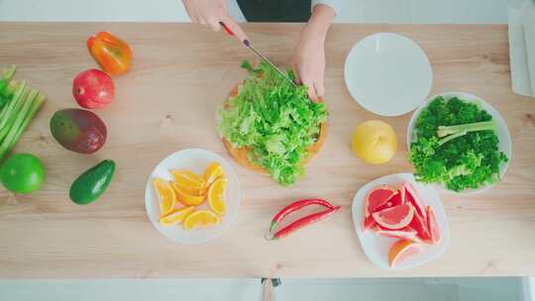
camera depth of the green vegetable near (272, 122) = 119 cm.
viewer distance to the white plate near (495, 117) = 125 cm.
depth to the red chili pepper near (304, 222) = 123 cm.
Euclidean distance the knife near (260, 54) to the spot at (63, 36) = 50 cm.
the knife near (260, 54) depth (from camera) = 116 cm.
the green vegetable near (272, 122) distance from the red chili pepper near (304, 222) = 22 cm.
